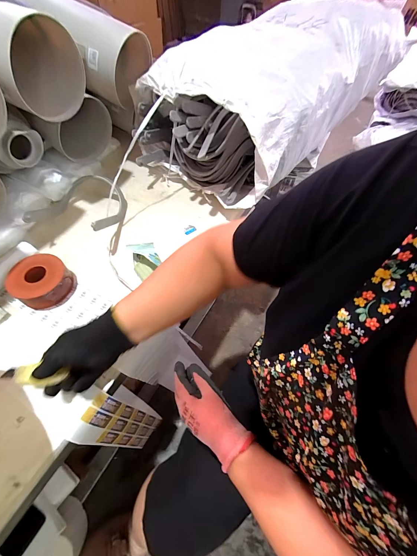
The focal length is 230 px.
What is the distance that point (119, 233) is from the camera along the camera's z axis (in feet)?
1.861

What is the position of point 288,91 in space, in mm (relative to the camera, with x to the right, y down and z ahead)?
(166, -387, 495)

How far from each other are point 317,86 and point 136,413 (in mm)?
811

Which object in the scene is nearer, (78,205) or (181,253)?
(181,253)

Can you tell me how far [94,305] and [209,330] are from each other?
541 mm

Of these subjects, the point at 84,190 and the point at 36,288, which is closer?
the point at 36,288

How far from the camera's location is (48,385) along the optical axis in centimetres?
32.6

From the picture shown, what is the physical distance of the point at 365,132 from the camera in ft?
5.679

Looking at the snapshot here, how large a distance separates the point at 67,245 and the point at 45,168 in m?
0.223

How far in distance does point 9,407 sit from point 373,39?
1.135 meters

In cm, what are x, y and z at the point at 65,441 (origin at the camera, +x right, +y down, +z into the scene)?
(-21.2, 24.2, 33.9)

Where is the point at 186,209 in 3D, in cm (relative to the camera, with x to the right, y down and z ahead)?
(-6.1, -18.2, 62.9)

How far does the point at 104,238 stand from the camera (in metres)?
0.545

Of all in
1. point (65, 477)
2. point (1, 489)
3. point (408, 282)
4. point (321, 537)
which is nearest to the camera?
point (408, 282)

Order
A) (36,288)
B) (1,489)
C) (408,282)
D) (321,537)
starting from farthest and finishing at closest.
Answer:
(36,288) → (1,489) → (321,537) → (408,282)

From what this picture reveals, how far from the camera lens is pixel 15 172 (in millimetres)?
578

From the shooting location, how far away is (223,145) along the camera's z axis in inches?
20.54

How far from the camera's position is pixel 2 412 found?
13.55 inches

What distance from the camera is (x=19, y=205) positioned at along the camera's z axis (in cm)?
52.3

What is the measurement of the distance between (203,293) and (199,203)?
378 millimetres

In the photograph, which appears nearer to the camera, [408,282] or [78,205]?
[408,282]

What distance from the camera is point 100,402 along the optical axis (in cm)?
37.0

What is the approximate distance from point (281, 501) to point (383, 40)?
1.074 m
